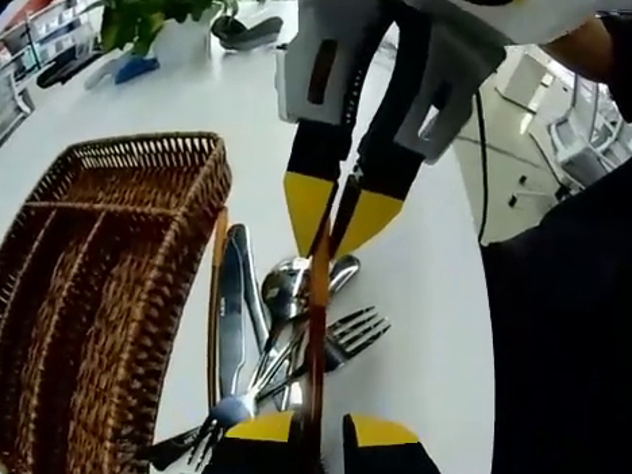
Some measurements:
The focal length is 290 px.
**Estimate the true distance between the spot at pixel 384,373 and the fork near 349,328. Report lengths in meters. Return JSON.**
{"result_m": 0.041}

**Tell me the distance from the viewpoint to the fork near 349,328. Report lengths in meters. Return JSON.**
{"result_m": 0.193}

**Where along the depth axis is the knife near 230,316, counting from the camera? Report lengths in meters. Return JSON.**
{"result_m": 0.196}

**The spoon near 284,286 — depth? Report lengths in meters. Return JSON.**
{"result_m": 0.210}

